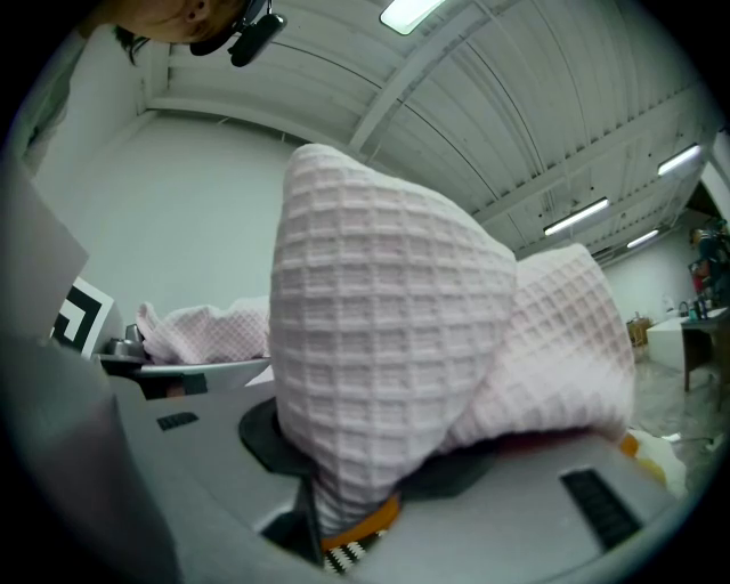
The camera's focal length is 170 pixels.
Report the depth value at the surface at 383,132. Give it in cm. ~125.0 centimetres.
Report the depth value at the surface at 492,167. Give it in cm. ~145.1 centimetres.
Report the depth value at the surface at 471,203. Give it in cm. ~201.5 centimetres.
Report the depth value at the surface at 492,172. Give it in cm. ~152.0 centimetres.
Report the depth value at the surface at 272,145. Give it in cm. ~104.8 centimetres.
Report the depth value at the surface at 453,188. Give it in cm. ~181.6 centimetres.
